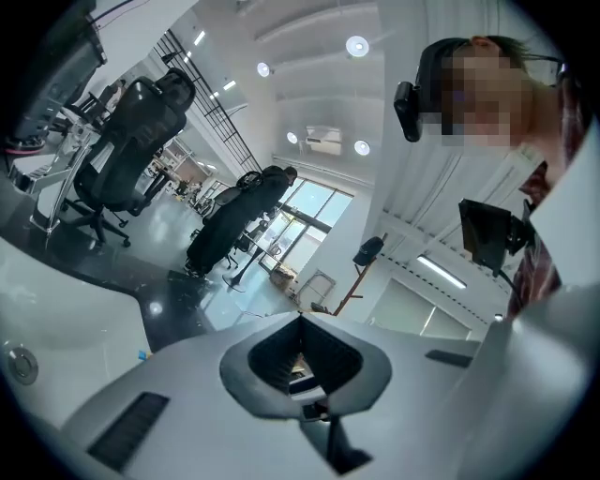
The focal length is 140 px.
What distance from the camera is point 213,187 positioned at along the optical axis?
6.496m

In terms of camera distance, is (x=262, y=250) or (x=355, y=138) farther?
(x=355, y=138)

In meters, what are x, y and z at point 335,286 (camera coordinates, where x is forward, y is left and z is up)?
(3.987, -1.049, -1.335)

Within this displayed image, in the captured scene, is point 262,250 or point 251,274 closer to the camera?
point 262,250

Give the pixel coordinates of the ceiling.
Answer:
(310, 65)

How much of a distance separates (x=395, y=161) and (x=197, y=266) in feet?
8.069

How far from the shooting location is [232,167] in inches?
218.22

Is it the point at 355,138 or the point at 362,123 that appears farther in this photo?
the point at 355,138

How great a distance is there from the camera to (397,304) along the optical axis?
3363mm

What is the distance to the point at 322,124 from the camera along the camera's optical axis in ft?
14.147

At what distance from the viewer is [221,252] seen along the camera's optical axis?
4.562 feet

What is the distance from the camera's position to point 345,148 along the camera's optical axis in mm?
4600

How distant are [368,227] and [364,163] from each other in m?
3.357

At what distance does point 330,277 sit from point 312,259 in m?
0.805

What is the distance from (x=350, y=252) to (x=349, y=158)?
11.984ft

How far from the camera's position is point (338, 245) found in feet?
14.569

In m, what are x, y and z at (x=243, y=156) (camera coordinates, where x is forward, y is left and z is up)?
(5.629, 2.541, 3.860)

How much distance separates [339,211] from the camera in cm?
511.9
